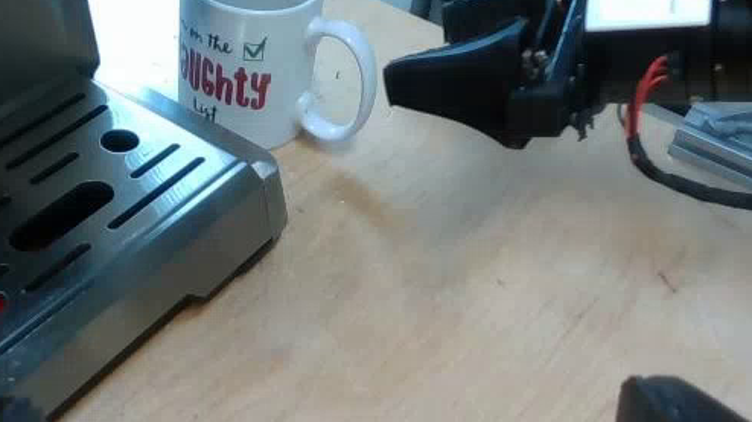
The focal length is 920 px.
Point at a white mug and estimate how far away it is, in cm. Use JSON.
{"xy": [253, 25], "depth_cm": 48.7}
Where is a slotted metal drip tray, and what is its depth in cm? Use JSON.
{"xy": [19, 250], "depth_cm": 39.4}
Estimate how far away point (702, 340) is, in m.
0.480
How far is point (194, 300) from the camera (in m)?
0.459
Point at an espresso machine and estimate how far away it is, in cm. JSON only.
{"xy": [12, 215], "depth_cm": 41.0}
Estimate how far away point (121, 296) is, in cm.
39.2
